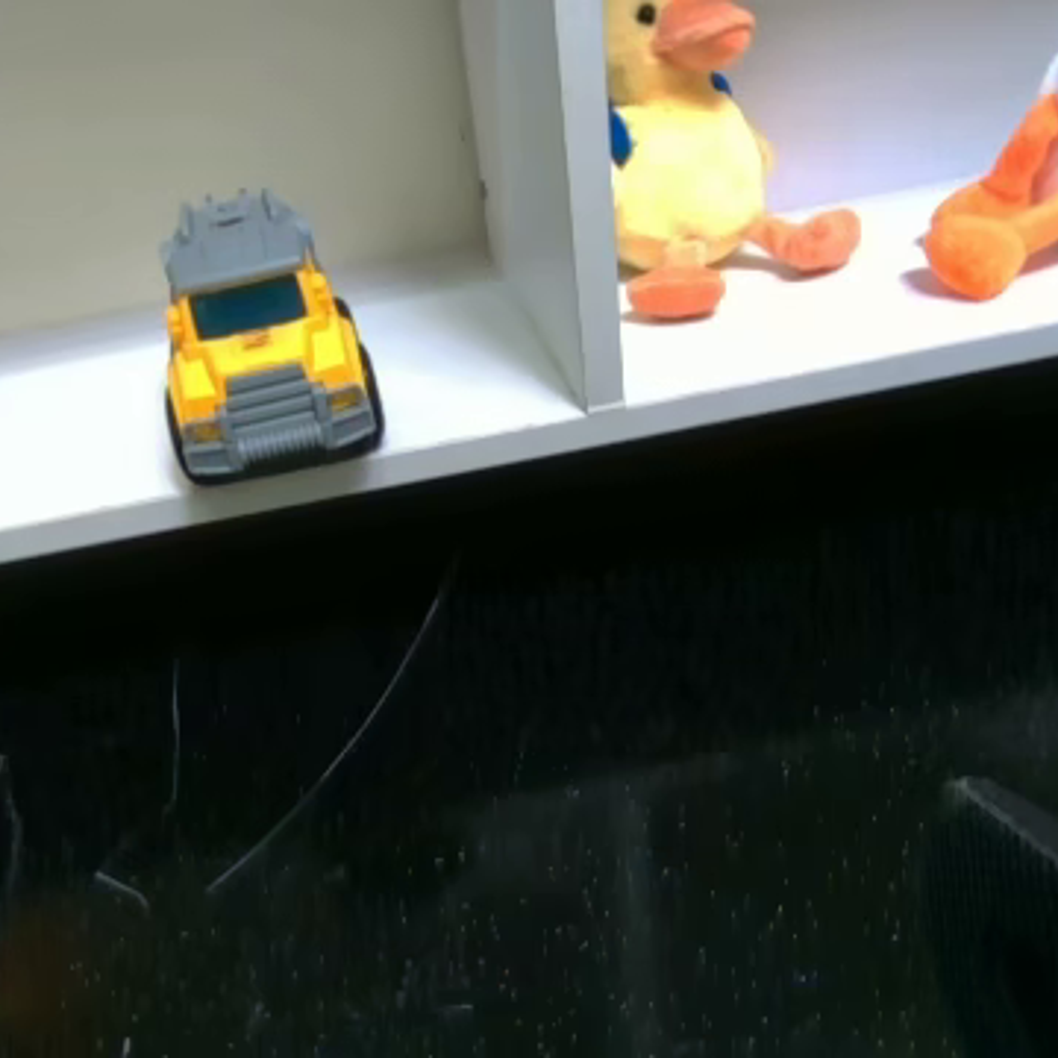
From the camera's view, which side of the yellow toy truck faces away from the yellow plush duck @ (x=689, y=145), right or left, so a sideways reach there won't hit the yellow plush duck? Left.
In the camera's image, would moving the yellow plush duck straight to the right head it toward the yellow toy truck? No.
